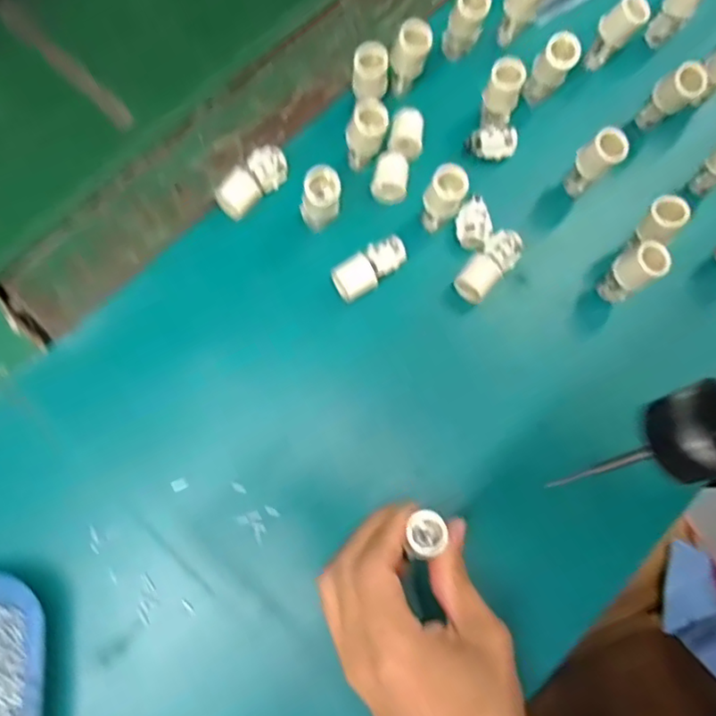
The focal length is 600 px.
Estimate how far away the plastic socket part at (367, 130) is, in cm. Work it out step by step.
Edge pixels: (379, 100), (352, 169)
Physical span ≈ 4.2 cm
Span in pixels = √((379 - 352)² + (169 - 100)²) = 74 px
Depth = focal length × physical span / span in pixels = 600 × 4.2 / 74 = 34.1 cm
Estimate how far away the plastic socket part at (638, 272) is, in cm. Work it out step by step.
Edge pixels: (596, 292), (669, 250)
Physical span ≈ 4.6 cm
Span in pixels = √((669 - 596)² + (292 - 250)²) = 84 px
Depth = focal length × physical span / span in pixels = 600 × 4.6 / 84 = 32.9 cm
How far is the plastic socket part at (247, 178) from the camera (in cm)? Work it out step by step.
Edge pixels: (220, 210), (284, 153)
Physical span ≈ 4.9 cm
Span in pixels = √((284 - 220)² + (210 - 153)²) = 86 px
Depth = focal length × physical span / span in pixels = 600 × 4.9 / 86 = 34.2 cm
